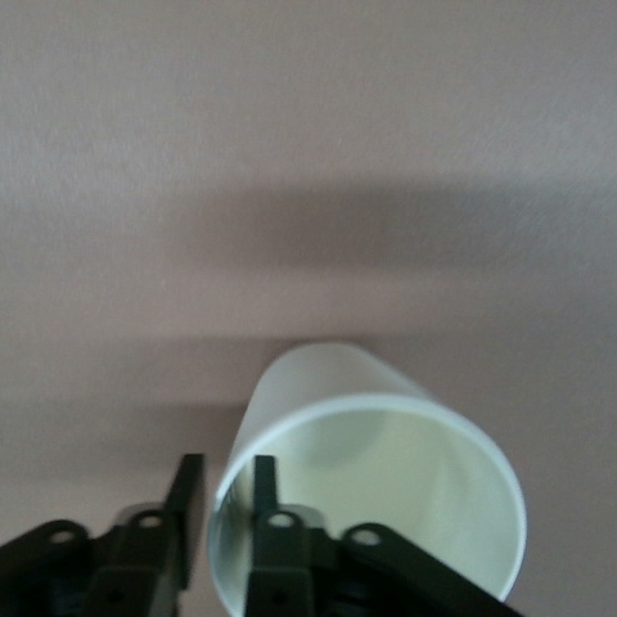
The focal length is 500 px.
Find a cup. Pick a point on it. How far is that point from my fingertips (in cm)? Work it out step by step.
Where the fingertips would meet: pixel (226, 502), depth: about 16.4 cm
Cup: pixel (369, 450), depth: about 19.0 cm
Forward = object depth - fingertip depth = 19.0 - 16.4 = 2.6 cm
Right of the fingertips: about 5.3 cm
Down from the fingertips: about -1.0 cm
Total distance = sqrt(forward^2 + right^2 + down^2) = sqrt(2.6^2 + 5.3^2 + (-1.0)^2) = 6.0 cm
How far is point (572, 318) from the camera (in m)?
0.192
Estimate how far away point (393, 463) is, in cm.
17.8
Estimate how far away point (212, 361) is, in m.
0.193
